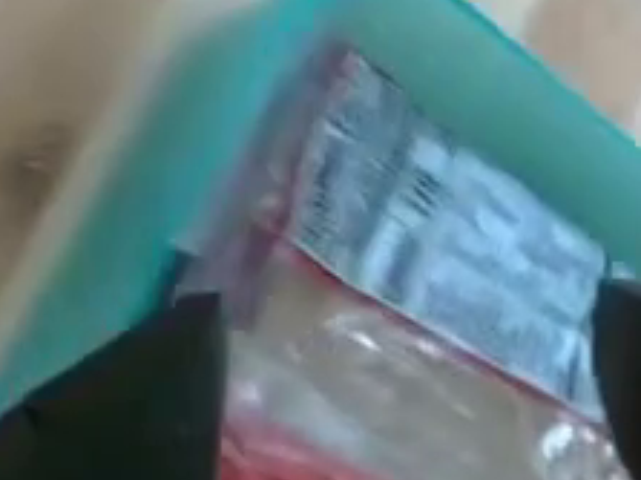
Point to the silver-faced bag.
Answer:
[444, 242]

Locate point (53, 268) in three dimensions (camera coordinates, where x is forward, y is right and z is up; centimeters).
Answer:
(20.5, -5.8, -0.6)

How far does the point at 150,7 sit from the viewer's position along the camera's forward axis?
207 millimetres

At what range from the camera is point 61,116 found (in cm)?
20.1

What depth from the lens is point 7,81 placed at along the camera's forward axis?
19.5 cm

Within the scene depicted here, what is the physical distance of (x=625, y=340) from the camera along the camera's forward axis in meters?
0.100

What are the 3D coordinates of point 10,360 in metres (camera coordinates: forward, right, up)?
(0.203, -0.067, -0.026)

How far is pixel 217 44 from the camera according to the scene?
0.213 m

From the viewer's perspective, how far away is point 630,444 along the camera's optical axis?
0.332ft

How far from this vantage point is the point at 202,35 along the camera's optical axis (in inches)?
8.34

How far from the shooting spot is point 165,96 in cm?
21.0
